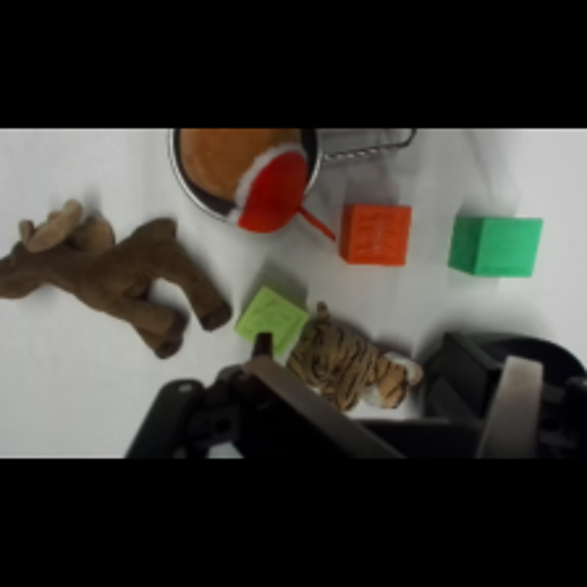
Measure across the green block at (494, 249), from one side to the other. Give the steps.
Actual size ≈ 5.3 cm
Edges: (493, 277), (496, 219)
Size in pixels = √((496 − 493)² + (277 − 219)²) = 58 px
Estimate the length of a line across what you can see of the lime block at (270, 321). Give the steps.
Actual size ≈ 5.7 cm
Edges: (248, 308), (297, 337)
Size in pixels = √((297 − 248)² + (337 − 308)²) = 57 px
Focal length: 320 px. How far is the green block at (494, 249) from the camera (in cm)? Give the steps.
Distance = focal length × actual size ÷ size in pixels = 320 × 5.3 ÷ 58 = 29.2 cm
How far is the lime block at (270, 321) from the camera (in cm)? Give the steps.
Distance = focal length × actual size ÷ size in pixels = 320 × 5.7 ÷ 57 = 32.0 cm
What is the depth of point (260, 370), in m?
0.104
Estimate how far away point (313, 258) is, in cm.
34.4
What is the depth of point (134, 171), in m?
0.319
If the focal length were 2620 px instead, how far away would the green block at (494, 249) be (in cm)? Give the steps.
Distance = focal length × actual size ÷ size in pixels = 2620 × 5.3 ÷ 58 = 239.4 cm
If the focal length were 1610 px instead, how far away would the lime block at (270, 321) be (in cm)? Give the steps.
Distance = focal length × actual size ÷ size in pixels = 1610 × 5.7 ÷ 57 = 161.0 cm
